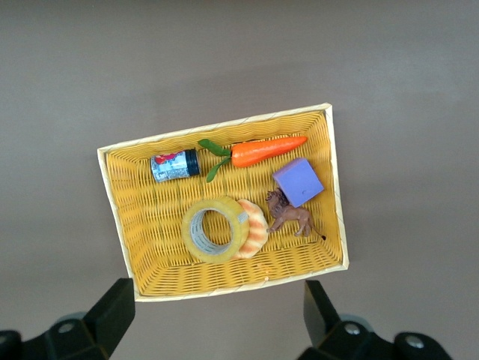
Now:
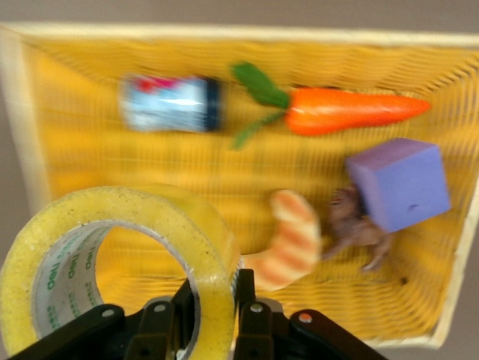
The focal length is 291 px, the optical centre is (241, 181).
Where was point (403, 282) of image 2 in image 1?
[323, 238]
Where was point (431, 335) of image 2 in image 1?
[341, 263]
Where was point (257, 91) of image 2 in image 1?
[214, 150]
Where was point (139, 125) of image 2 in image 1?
[159, 178]
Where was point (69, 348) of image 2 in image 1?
on the gripper
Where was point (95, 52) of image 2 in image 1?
[134, 149]
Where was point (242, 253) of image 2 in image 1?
[227, 240]
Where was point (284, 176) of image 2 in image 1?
[241, 191]
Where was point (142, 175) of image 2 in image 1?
[164, 206]
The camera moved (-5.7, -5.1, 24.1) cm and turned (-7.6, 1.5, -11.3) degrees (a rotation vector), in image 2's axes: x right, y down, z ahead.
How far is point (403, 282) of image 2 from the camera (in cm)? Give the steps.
In image 1: (323, 238)
Lens distortion: small
With the camera's turn undone = (323, 238) rotated by (7.6, -1.5, 11.3) degrees = (305, 212)
Shift in x = 305 − 403 = -98 px
Pixels from centre = 305 − 241 = 64 px
Depth = (focal length × move right − pixels from centre × move ahead) ÷ shift = (291 × (-5.7) − 64 × 24.1) ÷ (-98) = (-1658.7 − 1542.4) ÷ (-98) = -3201.1 ÷ (-98) = 32.7 cm
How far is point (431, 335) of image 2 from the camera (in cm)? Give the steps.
In image 1: (341, 263)
Lens distortion: small
With the camera's turn undone = (341, 263) rotated by (7.6, -1.5, 11.3) degrees = (316, 239)
Shift in x = 316 − 431 = -115 px
Pixels from centre = 316 − 241 = 75 px
Depth = (focal length × move right − pixels from centre × move ahead) ÷ shift = (291 × (-5.7) − 75 × 24.1) ÷ (-115) = (-1658.7 − 1807.5) ÷ (-115) = -3466.2 ÷ (-115) = 30.1 cm
